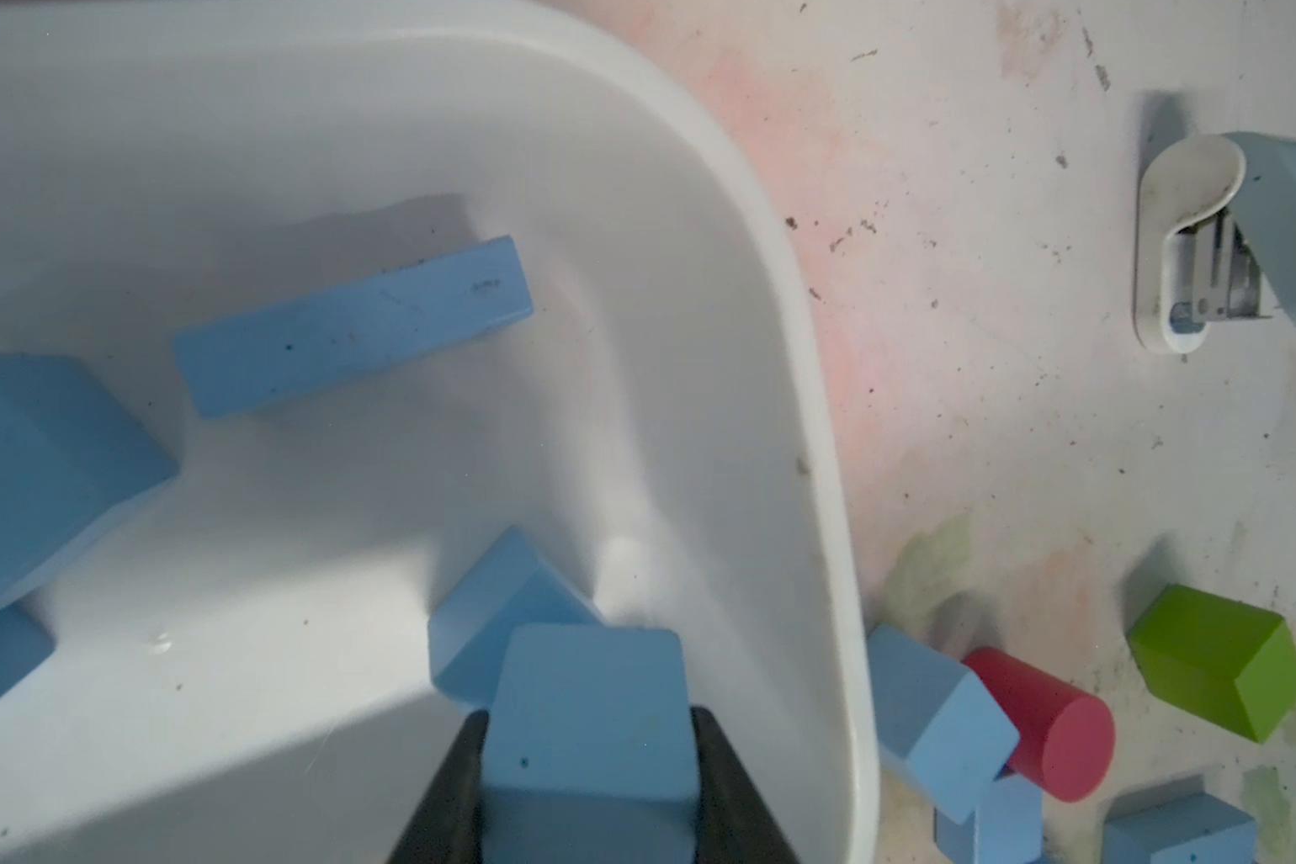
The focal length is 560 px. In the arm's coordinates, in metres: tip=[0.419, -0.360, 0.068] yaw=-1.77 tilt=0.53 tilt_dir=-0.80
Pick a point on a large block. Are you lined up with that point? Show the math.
Large block: pixel (558, 785)
Where the gripper would land: (588, 715)
Error right in the picture ≈ -0.011 m
Error up in the picture ≈ 0.004 m
Picture right, in the arm's axes = (cos(yaw), sin(yaw)) = (cos(-1.77), sin(-1.77)) = (-0.198, -0.980)
Picture up, in the arm's axes = (-sin(yaw), cos(yaw)) = (0.980, -0.198)
Move = error right × picture right + error up × picture up = -0.011 × (-0.198, -0.980) + 0.004 × (0.980, -0.198) = (0.006, 0.010) m
Goal = tip + move = (0.419, -0.360) + (0.006, 0.010) = (0.425, -0.350) m
Distance to move = √(0.006² + 0.010²) = 0.012 m
Lined up (within 0.02 m)? 0.012 < 0.02, so yes
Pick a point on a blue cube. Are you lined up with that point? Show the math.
Blue cube: pixel (945, 732)
Where the gripper would land: (588, 715)
Error right in the picture ≈ 0.107 m
Error up in the picture ≈ -0.036 m
Picture right, in the arm's axes = (cos(yaw), sin(yaw)) = (cos(-1.77), sin(-1.77)) = (-0.198, -0.980)
Picture up, in the arm's axes = (-sin(yaw), cos(yaw)) = (0.980, -0.198)
Move = error right × picture right + error up × picture up = 0.107 × (-0.198, -0.980) + (-0.036) × (0.980, -0.198) = (-0.056, -0.098) m
Goal = tip + move = (0.419, -0.360) + (-0.056, -0.098) = (0.363, -0.458) m
Distance to move = √((-0.056)² + (-0.098)²) = 0.113 m
Lined up (within 0.02 m)? 0.113 ≥ 0.02, so no
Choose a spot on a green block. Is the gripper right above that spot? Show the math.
Green block: pixel (1214, 648)
Where the gripper would land: (588, 715)
Error right in the picture ≈ 0.231 m
Error up in the picture ≈ -0.034 m, after correcting for the viewing angle (in raw pixels, the point is above the landing spot)
Picture right, in the arm's axes = (cos(yaw), sin(yaw)) = (cos(-1.77), sin(-1.77)) = (-0.198, -0.980)
Picture up, in the arm's axes = (-sin(yaw), cos(yaw)) = (0.980, -0.198)
Move = error right × picture right + error up × picture up = 0.231 × (-0.198, -0.980) + (-0.034) × (0.980, -0.198) = (-0.079, -0.220) m
Goal = tip + move = (0.419, -0.360) + (-0.079, -0.220) = (0.340, -0.580) m
Distance to move = √((-0.079)² + (-0.220)²) = 0.234 m
Lined up (within 0.02 m)? 0.234 ≥ 0.02, so no
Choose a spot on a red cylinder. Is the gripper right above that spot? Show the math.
Red cylinder: pixel (1063, 722)
Where the gripper would land: (588, 715)
Error right in the picture ≈ 0.149 m
Error up in the picture ≈ -0.039 m
Picture right, in the arm's axes = (cos(yaw), sin(yaw)) = (cos(-1.77), sin(-1.77)) = (-0.198, -0.980)
Picture up, in the arm's axes = (-sin(yaw), cos(yaw)) = (0.980, -0.198)
Move = error right × picture right + error up × picture up = 0.149 × (-0.198, -0.980) + (-0.039) × (0.980, -0.198) = (-0.068, -0.138) m
Goal = tip + move = (0.419, -0.360) + (-0.068, -0.138) = (0.351, -0.498) m
Distance to move = √((-0.068)² + (-0.138)²) = 0.154 m
Lined up (within 0.02 m)? 0.154 ≥ 0.02, so no
